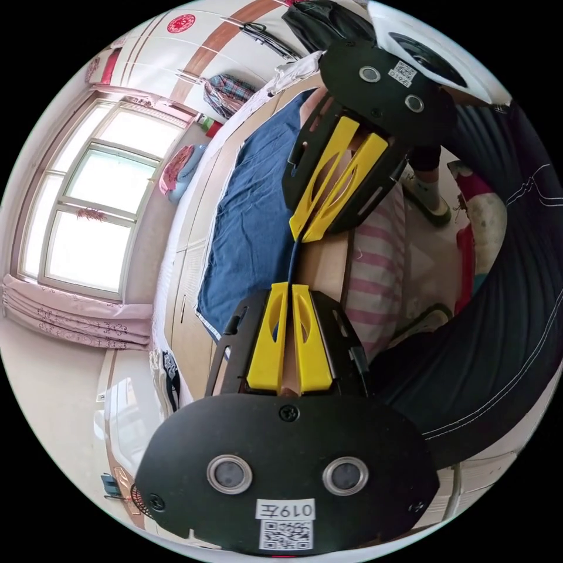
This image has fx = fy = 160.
which is nearer, the spot at (261, 159) or the spot at (201, 389) That would be the spot at (261, 159).
From where the camera sits, does the spot at (219, 179) lie nearer than the spot at (179, 224)? Yes or no? Yes
Measure the spot at (201, 389) to the spot at (249, 179), straight line. Answer in metres. About 0.643 metres, straight-line.
